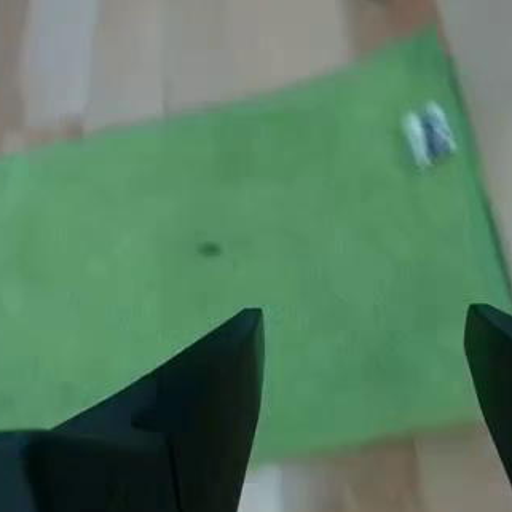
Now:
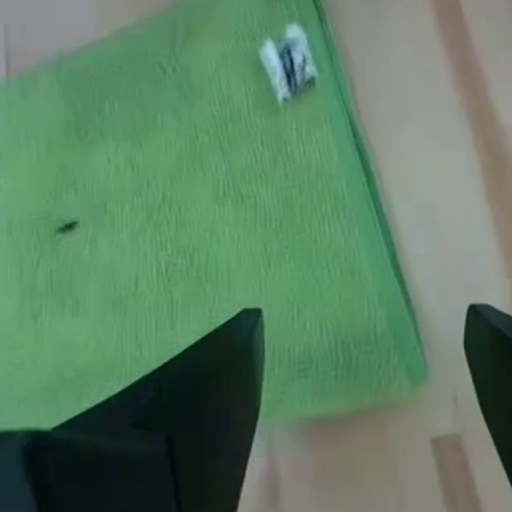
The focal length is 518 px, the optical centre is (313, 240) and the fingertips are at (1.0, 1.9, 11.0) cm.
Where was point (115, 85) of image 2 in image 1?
[264, 135]
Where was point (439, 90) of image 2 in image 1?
out of view
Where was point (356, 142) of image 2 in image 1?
[483, 203]
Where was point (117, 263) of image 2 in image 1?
[254, 283]
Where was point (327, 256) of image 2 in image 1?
[450, 291]
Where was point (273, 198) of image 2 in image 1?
[406, 242]
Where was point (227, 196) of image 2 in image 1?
[364, 238]
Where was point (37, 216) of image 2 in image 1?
[183, 237]
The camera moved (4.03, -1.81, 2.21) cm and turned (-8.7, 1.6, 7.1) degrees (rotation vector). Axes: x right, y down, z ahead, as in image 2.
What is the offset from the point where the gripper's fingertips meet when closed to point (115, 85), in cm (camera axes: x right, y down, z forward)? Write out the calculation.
In image 1: (264, 135)
Lens distortion: small
With the camera's turn undone = (264, 135) rotated by (8.7, -1.6, -7.1) degrees = (229, 58)
Disparity in x = 229 - 115 = 114 px
Pixels from centre = 229 - 313 = -84 px
Depth = (focal length * move right - pixels from centre * move ahead) / disparity = (518 * 4.03 - (-84) * 2.21) / 114 = (2087.54 - (-185.64)) / 114 = 2273.18 / 114 = 19.9 cm
Right of the camera = (x - centre x) * depth / focal length = (115 - 313) * 19.9 / 518 = -7.6 cm
Down from the camera = (y - centre y) * depth / focal length = (85 - 240) * 19.9 / 518 = -6.0 cm
From the fingertips = (right, down, depth) - fingertips = (-7.6, -6.0, 19.9) - (1.0, 1.9, 11.0) = (-8.6, -7.9, 8.9) cm
Between the fingers? no
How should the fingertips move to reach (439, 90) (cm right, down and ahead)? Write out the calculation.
In image 1: out of view, so can't triangulate
Depth by eye: about 16.4 cm
Right of the camera = (x - centre x) * depth / focal length = (439 - 313) * 16.4 / 518 = 4.0 cm
Down from the camera = (y - centre y) * depth / focal length = (90 - 240) * 16.4 / 518 = -4.7 cm
From the fingertips = (right, down, depth) - fingertips = (4.0, -4.7, 16.4) - (1.0, 1.9, 11.0) = (3.0, -6.6, 5.4) cm
Between the fingers? no
